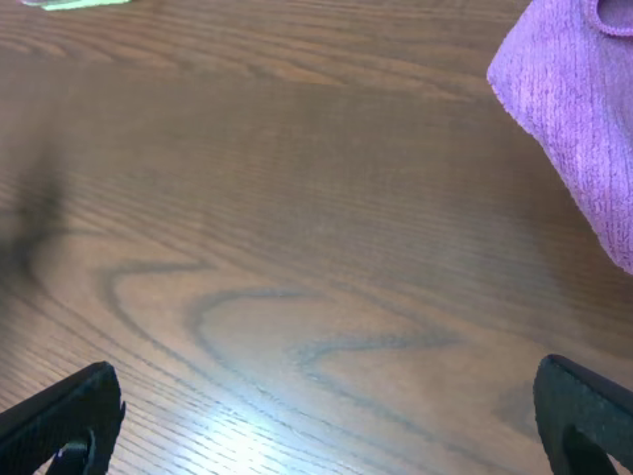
Tell me how to nudge the arm so it's aiming right at the purple cloth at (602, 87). Answer: Right by 164 millimetres, up by 47 millimetres.
Would moving the gripper 79 millimetres in its pointing direction leave it still before the purple cloth? True or false? Answer: True.
